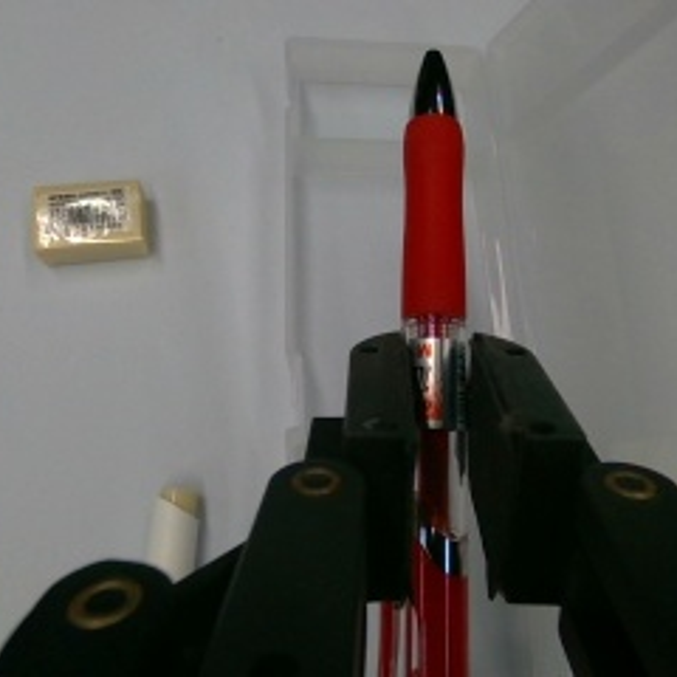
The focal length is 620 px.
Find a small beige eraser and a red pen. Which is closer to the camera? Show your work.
Small beige eraser: at (91, 215), depth ≈ 19.0 cm
Red pen: at (427, 624), depth ≈ 8.3 cm
Comparison: 8.3 < 19.0
Closer to the camera: red pen
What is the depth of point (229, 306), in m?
0.20
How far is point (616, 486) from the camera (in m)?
0.07
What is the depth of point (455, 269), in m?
0.09
